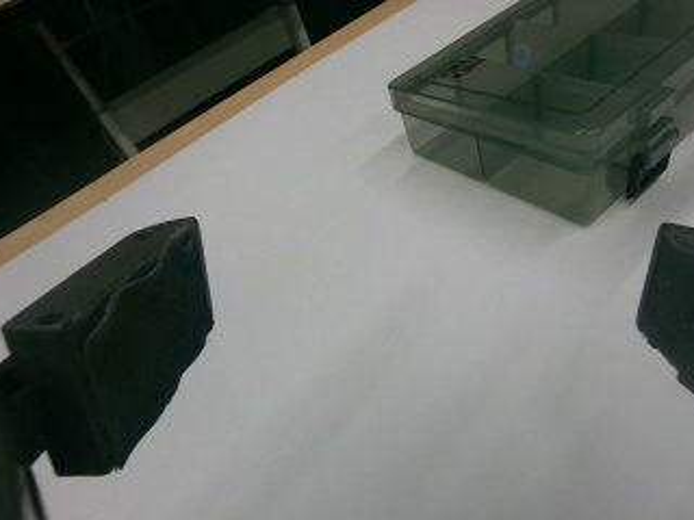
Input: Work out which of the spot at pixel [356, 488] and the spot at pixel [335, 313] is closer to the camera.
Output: spot at pixel [356, 488]
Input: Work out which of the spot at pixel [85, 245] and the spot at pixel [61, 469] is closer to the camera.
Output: spot at pixel [61, 469]
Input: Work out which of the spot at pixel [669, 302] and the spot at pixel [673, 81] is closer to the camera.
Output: spot at pixel [669, 302]
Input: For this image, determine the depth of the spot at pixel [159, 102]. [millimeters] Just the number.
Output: 1649
